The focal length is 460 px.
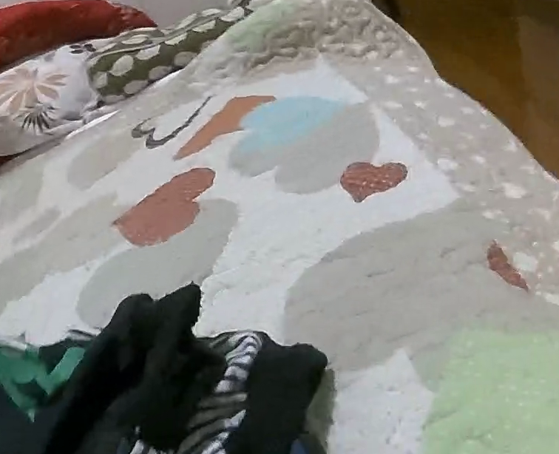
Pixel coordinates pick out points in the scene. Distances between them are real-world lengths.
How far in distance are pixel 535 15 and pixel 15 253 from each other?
2842 mm

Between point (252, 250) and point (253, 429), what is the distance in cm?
14.1

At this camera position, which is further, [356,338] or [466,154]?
[466,154]

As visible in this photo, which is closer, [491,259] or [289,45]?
[491,259]

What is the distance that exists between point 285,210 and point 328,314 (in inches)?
3.83

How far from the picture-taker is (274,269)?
0.843 ft

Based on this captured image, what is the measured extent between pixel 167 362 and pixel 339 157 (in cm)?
20.8

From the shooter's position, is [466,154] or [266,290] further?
[466,154]

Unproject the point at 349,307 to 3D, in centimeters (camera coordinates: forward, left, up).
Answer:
(21.7, -3.4, -3.8)

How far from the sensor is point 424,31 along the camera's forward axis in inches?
90.93

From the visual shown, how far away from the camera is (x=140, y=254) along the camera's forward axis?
12.54 inches

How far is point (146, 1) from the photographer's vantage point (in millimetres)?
1955

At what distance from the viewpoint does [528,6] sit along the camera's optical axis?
2266 mm

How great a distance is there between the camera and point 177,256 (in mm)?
299

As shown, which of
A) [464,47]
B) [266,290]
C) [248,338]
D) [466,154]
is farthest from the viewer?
[464,47]

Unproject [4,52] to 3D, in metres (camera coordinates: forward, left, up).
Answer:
(0.810, 0.563, 0.415)

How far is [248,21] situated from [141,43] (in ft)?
0.91

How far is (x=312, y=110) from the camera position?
1.265 ft

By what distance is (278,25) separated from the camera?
52.1 cm

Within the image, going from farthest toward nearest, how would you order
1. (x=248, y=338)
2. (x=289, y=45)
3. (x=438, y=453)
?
(x=289, y=45), (x=248, y=338), (x=438, y=453)

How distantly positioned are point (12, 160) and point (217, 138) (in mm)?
612

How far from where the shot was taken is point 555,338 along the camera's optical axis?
6.47 inches

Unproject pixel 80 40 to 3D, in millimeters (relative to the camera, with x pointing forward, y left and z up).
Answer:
(945, 442, 467)
